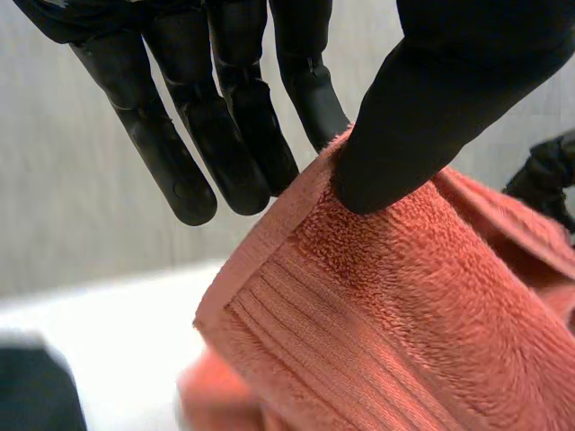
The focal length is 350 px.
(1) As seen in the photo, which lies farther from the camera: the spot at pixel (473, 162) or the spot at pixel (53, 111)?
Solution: The spot at pixel (473, 162)
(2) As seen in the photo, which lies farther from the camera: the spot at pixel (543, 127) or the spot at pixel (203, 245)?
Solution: The spot at pixel (543, 127)
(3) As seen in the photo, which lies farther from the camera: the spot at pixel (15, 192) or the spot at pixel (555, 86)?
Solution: The spot at pixel (555, 86)
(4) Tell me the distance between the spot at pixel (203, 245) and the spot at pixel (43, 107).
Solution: Roughly 34 centimeters
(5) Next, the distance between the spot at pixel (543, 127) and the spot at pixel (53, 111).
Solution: Roughly 135 centimeters
